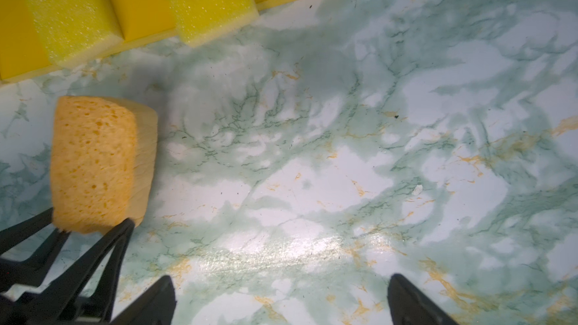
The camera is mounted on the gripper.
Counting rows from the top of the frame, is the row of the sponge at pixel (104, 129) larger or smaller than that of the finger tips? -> Smaller.
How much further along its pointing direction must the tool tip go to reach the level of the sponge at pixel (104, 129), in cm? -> About 11.0 centimeters.
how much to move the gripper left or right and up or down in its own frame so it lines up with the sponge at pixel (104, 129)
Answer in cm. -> 14.2 centimeters to the left, then 3.0 centimeters up.
